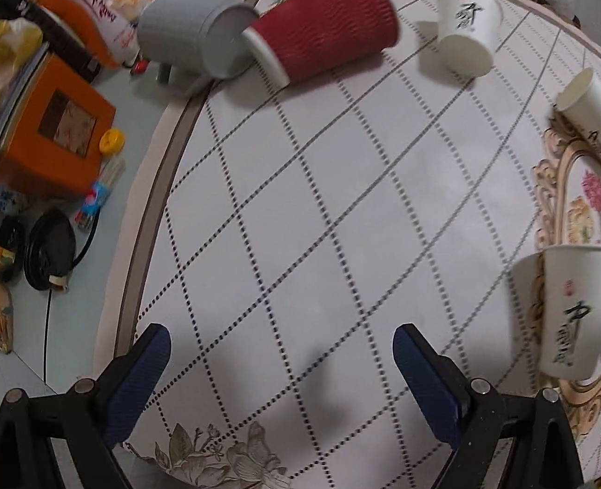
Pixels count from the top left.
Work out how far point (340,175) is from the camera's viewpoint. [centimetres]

about 19.6 cm

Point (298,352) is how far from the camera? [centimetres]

about 17.7 cm

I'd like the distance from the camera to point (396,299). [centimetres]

about 17.5 cm

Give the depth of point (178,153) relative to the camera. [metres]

about 0.219 m

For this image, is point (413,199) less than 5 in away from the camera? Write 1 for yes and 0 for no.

0

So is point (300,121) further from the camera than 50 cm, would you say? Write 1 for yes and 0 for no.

0

